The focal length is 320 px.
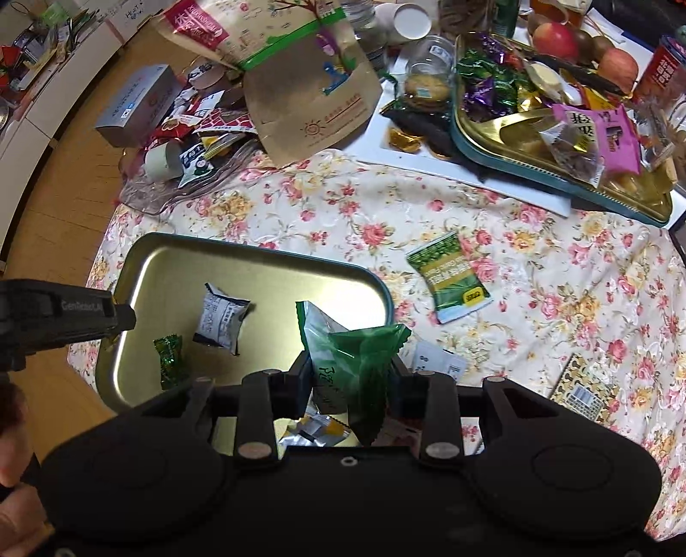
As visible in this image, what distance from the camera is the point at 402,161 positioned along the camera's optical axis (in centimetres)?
29.6

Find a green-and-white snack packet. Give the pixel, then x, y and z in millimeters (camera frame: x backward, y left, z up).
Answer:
[369,356], at (-124, -7, -30)

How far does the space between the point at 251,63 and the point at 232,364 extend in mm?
283

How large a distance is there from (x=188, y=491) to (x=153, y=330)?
1.070ft

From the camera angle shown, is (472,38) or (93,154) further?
(93,154)

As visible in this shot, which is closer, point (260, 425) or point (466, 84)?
point (260, 425)

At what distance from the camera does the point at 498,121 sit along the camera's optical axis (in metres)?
0.237

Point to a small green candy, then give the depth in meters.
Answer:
[169,362], 0.275 meters

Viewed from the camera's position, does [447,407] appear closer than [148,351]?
Yes

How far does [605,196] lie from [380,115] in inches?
10.08

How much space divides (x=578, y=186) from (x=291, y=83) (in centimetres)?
29.4

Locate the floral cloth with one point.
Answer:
[536, 300]

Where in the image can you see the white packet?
[223,319]

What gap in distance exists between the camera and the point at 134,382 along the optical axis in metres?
0.288

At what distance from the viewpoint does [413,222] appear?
11.67 inches

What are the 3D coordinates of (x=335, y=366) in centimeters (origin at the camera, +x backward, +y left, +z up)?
(-12.6, 0.6, -3.5)

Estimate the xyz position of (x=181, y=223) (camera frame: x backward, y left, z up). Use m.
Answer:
(-0.324, 0.193, 0.066)

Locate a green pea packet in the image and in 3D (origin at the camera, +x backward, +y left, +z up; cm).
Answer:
(450, 279), at (-26.4, -8.5, 0.2)

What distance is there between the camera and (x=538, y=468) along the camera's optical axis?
1.77 inches

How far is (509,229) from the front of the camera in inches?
11.10

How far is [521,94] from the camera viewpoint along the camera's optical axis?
0.236 meters

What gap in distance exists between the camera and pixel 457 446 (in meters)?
0.057
